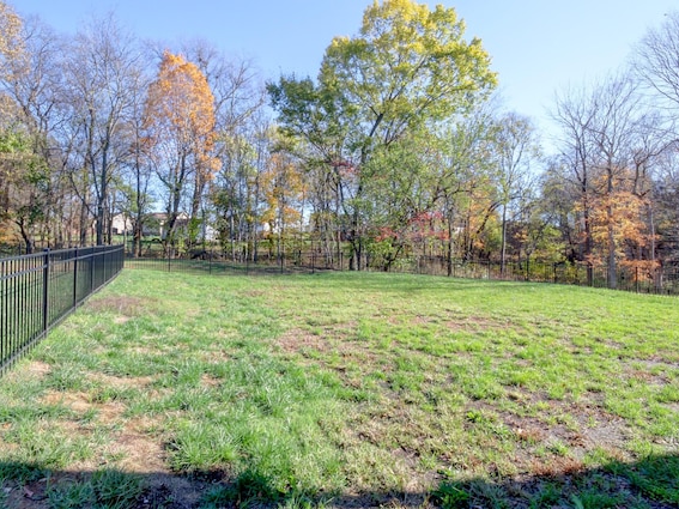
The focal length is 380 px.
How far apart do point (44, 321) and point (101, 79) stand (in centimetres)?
2023

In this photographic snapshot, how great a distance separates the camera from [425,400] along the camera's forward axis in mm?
3358

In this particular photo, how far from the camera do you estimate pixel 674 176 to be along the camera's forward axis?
2258 centimetres

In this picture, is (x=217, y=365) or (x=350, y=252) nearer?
(x=217, y=365)

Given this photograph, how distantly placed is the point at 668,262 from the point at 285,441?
1138 inches

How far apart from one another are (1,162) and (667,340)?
24.7m

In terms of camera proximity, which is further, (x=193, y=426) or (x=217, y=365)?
(x=217, y=365)

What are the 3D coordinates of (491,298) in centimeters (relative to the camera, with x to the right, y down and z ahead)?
(380, 111, 953)

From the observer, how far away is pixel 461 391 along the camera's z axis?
141 inches

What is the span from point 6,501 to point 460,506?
2282 mm

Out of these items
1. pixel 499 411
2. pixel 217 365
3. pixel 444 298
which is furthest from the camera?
pixel 444 298

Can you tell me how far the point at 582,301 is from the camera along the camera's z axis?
9.35 m

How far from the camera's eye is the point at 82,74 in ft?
62.9

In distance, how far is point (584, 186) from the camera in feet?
71.5

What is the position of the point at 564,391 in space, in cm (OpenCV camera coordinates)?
(216, 131, 368)

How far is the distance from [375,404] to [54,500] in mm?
2239

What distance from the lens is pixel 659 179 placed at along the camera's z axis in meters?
23.5

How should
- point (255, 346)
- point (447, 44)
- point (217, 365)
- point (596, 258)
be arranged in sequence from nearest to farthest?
1. point (217, 365)
2. point (255, 346)
3. point (447, 44)
4. point (596, 258)

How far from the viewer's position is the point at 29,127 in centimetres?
2086

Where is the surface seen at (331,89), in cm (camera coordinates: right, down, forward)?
(-41, -792, 1804)

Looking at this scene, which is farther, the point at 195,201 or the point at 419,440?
the point at 195,201

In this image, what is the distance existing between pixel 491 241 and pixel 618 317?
82.0ft

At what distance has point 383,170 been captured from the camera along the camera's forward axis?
17022mm
